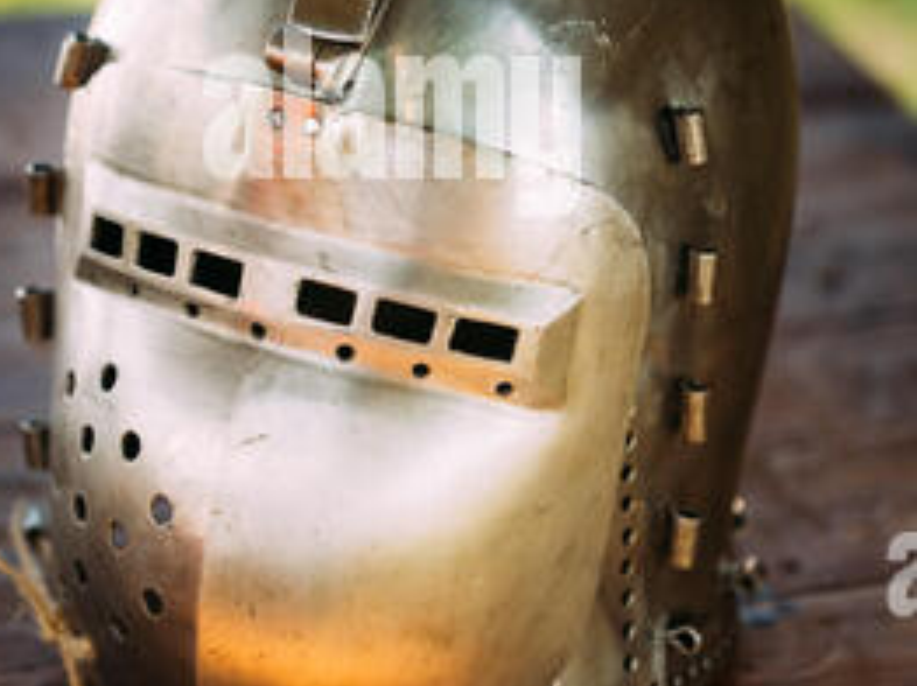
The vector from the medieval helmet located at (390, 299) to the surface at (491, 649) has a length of 105 mm.
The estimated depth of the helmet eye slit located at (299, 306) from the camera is 899 mm.
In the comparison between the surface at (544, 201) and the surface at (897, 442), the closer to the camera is the surface at (544, 201).
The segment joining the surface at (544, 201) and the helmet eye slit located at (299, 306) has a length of 71 mm.
